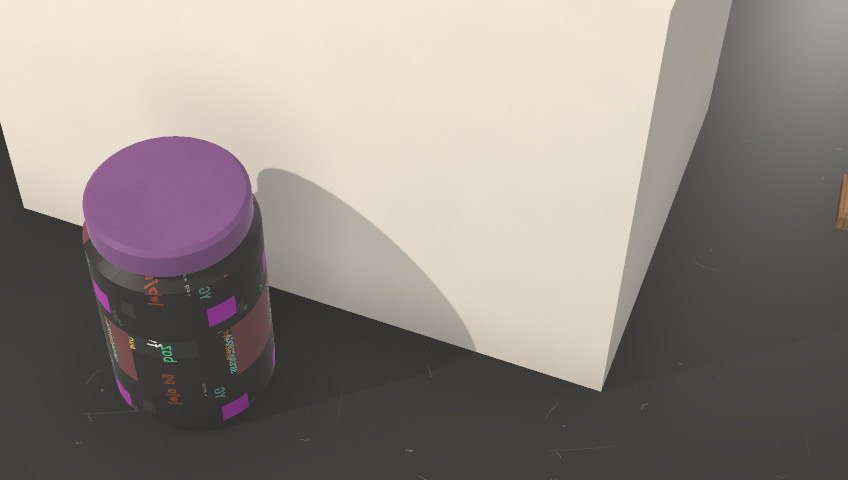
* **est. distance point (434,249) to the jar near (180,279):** 12 cm.
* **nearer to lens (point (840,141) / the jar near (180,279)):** The jar near (180,279).
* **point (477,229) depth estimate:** 61 cm.
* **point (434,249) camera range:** 63 cm.
